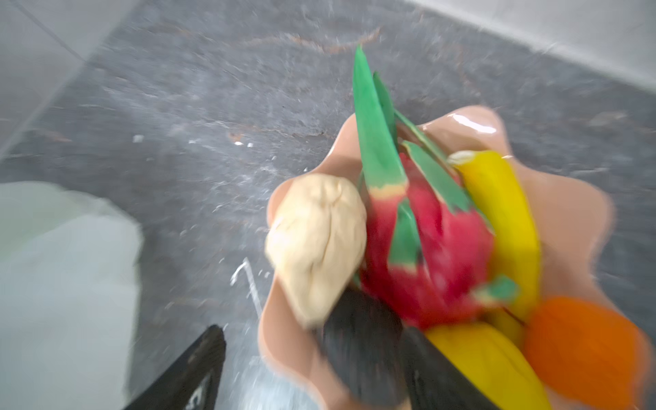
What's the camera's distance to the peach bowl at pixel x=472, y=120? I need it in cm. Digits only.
18.3

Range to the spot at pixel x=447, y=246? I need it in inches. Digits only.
5.1

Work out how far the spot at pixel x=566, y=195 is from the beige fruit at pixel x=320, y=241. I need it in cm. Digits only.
18.4

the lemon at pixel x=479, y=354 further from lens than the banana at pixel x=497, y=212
no

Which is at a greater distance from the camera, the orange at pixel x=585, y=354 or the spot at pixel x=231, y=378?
spot at pixel x=231, y=378

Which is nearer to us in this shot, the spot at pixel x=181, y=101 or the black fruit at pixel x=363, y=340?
black fruit at pixel x=363, y=340

